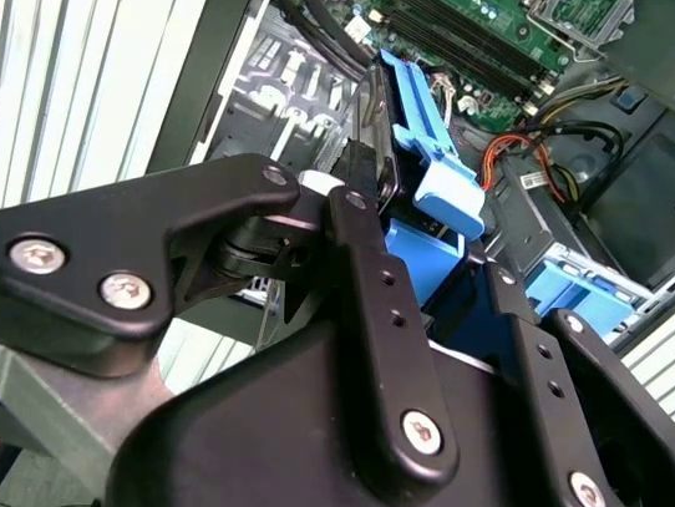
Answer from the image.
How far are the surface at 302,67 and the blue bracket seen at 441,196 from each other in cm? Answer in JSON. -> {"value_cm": 26.9}
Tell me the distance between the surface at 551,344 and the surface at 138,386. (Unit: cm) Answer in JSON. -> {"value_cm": 7.5}
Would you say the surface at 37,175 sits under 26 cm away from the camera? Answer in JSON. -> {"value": false}
